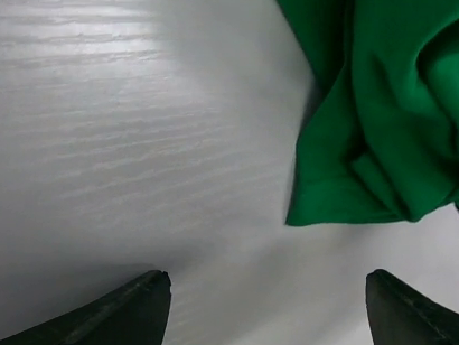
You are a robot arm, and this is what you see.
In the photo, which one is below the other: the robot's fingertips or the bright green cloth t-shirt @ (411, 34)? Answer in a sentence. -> In the photo, the robot's fingertips are below the bright green cloth t-shirt @ (411, 34).
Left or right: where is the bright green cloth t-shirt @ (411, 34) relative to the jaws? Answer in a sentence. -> That's right.
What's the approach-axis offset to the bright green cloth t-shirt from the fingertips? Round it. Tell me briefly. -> 5 centimeters or so.
